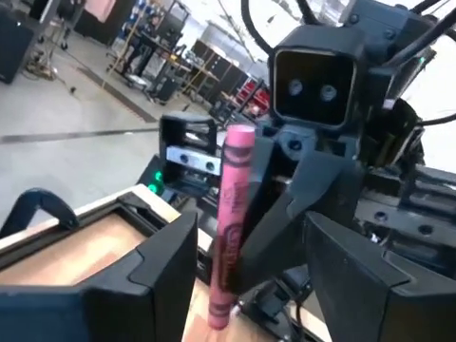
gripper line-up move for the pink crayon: left 0.6 cm, up 3.0 cm
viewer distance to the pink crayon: 9.7 cm
